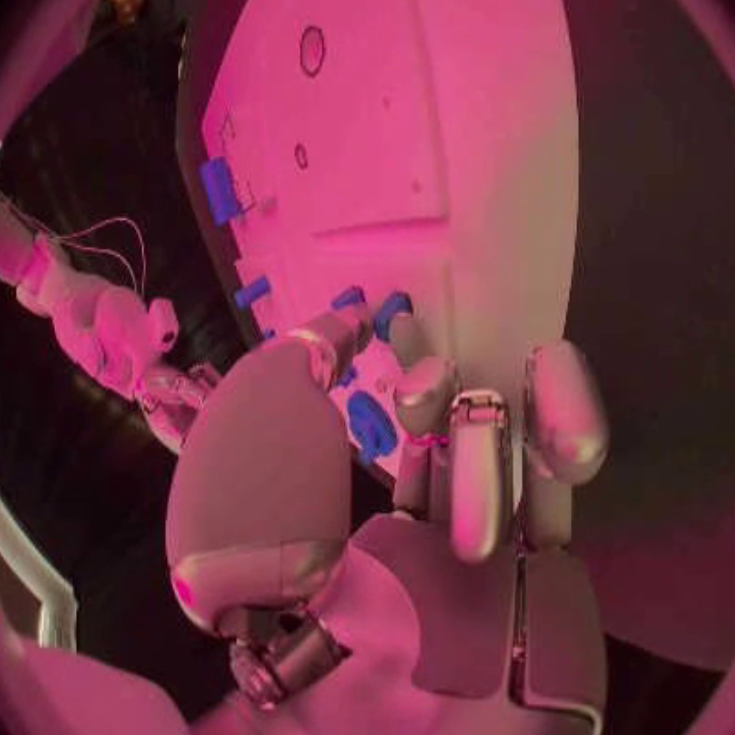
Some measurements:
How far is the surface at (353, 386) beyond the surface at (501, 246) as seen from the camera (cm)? 16.2 cm farther.
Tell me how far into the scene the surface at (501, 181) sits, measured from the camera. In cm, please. 6.9 cm or so.
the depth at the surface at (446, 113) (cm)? It's 6.8 cm away.
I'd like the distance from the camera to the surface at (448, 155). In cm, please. It's roughly 7.7 cm from the lens.
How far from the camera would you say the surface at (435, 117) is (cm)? Around 7.1 cm.
